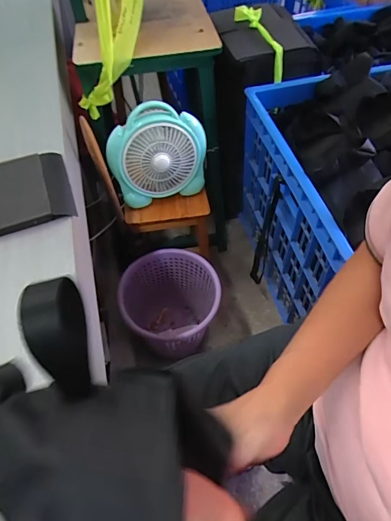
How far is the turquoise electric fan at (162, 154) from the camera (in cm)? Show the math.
Opposite edges: (148, 100), (148, 205)
Actual span ≈ 26.1 cm
Span in the image = 205 − 100 = 105 px
Focal length ≈ 370 px
Distance = focal length × actual span / span in the image = 370 × 26.1 / 105 = 92.0 cm
